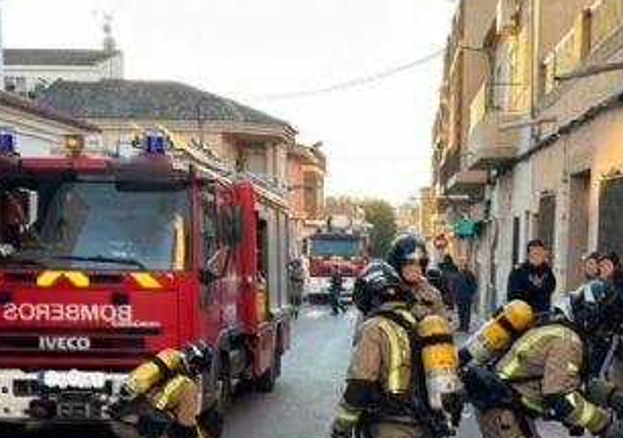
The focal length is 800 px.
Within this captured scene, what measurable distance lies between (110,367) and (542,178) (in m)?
8.90

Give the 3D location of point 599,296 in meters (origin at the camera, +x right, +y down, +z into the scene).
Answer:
(1.92, 0.51, 5.20)

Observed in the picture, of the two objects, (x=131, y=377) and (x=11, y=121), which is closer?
(x=131, y=377)

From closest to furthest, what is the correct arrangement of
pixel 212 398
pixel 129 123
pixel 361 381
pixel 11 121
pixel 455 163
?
pixel 361 381, pixel 212 398, pixel 11 121, pixel 455 163, pixel 129 123

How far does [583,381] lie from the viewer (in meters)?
4.34

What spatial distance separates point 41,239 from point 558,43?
9.47 m

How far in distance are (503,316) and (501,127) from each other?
11.1m

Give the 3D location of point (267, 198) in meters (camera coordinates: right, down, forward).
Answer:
(-0.55, -0.24, 10.60)

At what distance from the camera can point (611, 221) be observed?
28.6 ft

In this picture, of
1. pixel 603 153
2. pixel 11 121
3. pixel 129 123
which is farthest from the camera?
pixel 129 123

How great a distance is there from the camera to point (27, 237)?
6.83 meters

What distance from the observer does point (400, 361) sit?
4.03 m

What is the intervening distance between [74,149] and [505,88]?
507 inches

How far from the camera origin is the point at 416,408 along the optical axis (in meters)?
4.06

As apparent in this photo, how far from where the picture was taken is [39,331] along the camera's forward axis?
648 centimetres

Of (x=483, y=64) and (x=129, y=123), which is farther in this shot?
(x=129, y=123)

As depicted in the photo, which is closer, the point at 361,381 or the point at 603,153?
the point at 361,381

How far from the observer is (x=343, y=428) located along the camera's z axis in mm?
4083

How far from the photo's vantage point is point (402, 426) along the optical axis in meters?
4.03

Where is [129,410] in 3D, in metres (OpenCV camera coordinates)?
(-1.36, 1.44, 6.04)

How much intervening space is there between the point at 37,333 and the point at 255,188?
369 cm

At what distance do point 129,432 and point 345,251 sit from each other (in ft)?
69.5

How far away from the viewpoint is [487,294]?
2065 centimetres
